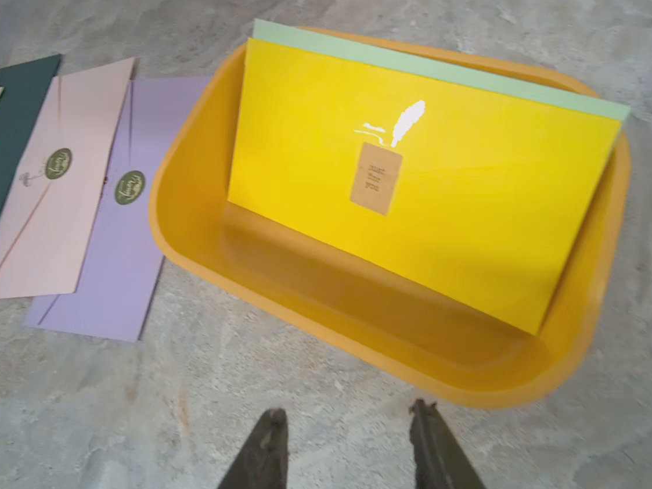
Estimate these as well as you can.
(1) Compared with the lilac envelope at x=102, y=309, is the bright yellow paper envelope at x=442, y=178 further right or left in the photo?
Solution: right
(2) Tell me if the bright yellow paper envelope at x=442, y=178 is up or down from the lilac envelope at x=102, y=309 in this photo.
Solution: up
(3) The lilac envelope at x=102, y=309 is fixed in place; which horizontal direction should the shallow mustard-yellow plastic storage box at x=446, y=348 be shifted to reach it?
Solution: left
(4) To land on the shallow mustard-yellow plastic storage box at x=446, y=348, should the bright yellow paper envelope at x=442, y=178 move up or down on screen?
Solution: down
